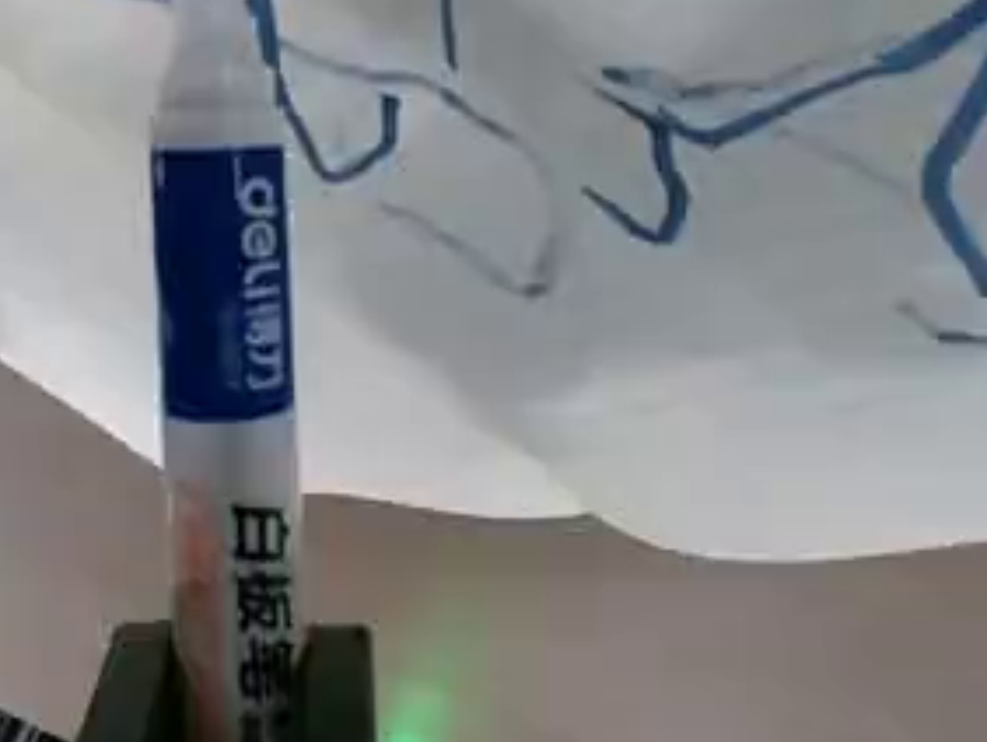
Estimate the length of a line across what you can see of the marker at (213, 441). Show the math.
True size ≈ 1.3 cm
Edges: (162, 444), (291, 439)
Size in the image = sqrt((291 - 162)^2 + (444 - 439)^2) = 129 px
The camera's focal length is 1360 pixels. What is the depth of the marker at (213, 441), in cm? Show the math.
Distance from the camera = focal length * true size / size in the image = 1360 * 1.3 / 129 = 13.7 cm
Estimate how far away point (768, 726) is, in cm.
35.8
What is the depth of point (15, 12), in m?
0.179
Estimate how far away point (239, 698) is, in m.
0.135
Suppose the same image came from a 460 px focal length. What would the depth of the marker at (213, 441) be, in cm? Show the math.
Distance from the camera = focal length * true size / size in the image = 460 * 1.3 / 129 = 4.6 cm
